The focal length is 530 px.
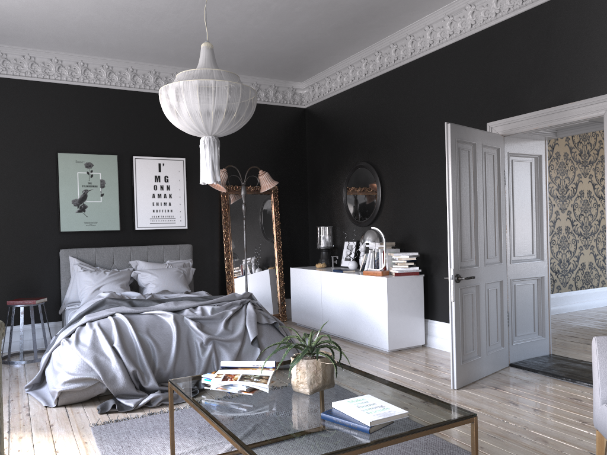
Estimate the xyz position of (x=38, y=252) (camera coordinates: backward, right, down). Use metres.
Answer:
(-6.93, -3.49, 0.19)

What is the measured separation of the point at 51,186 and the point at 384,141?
14.7ft

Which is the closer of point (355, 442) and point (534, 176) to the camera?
point (355, 442)

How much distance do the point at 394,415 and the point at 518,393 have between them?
8.77 feet

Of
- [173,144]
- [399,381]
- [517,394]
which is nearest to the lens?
[517,394]

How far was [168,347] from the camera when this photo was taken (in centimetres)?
493

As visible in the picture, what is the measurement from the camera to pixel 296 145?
8.82 m

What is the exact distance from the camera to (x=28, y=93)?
688 centimetres

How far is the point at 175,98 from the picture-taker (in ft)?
13.0

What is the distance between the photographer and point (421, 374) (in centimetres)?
521

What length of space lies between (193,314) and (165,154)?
3.26 meters

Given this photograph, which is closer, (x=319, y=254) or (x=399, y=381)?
(x=399, y=381)

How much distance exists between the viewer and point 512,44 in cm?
524

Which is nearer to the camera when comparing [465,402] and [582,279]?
[465,402]

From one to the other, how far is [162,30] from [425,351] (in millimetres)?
4938

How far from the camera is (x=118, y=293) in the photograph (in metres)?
6.23

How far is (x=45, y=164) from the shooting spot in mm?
6971

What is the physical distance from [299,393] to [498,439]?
62.9 inches

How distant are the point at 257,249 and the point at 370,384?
5.48 m

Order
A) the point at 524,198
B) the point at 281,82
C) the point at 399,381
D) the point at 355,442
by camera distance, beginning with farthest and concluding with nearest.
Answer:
the point at 281,82 → the point at 524,198 → the point at 399,381 → the point at 355,442

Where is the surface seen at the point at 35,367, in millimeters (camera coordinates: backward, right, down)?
(-5927, -3025, 1456)

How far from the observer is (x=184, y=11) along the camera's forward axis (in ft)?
19.0

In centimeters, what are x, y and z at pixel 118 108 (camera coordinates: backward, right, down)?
(-742, -262, -183)
